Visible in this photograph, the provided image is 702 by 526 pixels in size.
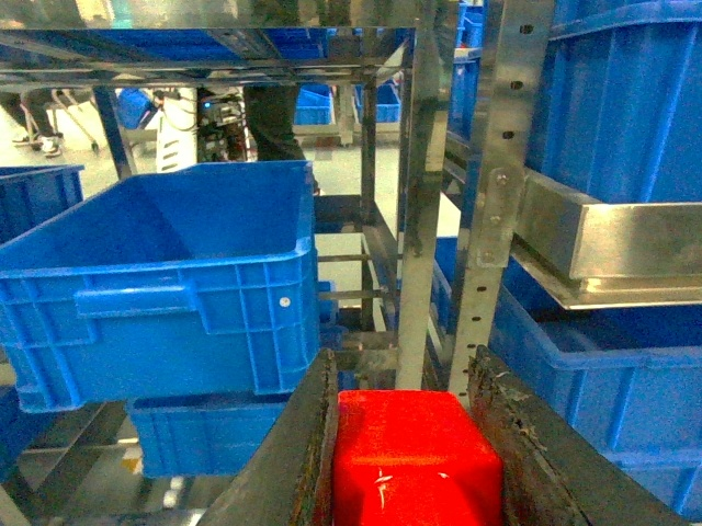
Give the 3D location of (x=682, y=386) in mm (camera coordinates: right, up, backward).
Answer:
(434, -149, -580)

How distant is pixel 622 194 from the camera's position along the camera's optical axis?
39.7 cm

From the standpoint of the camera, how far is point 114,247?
2.265ft

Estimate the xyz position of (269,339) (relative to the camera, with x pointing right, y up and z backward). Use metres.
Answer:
(-0.088, -0.067, -0.449)

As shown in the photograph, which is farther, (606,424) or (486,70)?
(606,424)

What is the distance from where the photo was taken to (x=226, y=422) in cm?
84.5

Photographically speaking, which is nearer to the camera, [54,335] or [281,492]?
[281,492]

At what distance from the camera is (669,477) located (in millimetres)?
652

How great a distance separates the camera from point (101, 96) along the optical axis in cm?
107.0

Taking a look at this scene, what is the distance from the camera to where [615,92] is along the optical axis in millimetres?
366

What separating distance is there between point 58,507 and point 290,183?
78.1cm

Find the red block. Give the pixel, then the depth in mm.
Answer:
(415, 460), 76 mm

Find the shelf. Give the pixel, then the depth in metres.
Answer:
[500,163], 0.483 metres

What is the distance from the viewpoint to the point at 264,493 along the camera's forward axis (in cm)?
6.1

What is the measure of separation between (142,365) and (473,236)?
40.0 centimetres

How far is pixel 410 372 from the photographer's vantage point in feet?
2.046

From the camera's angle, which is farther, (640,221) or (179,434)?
(179,434)

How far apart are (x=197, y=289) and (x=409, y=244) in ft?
0.775
